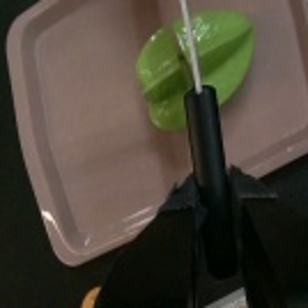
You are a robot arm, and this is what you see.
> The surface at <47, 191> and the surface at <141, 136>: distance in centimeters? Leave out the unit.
7.7
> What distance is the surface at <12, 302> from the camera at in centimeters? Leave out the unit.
29.1
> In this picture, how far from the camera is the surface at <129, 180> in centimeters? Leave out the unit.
26.4
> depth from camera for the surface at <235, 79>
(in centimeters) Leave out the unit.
21.7
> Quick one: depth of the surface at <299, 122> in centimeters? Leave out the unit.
22.5
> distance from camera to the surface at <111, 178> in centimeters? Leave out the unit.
26.8
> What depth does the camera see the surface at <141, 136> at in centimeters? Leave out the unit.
26.2
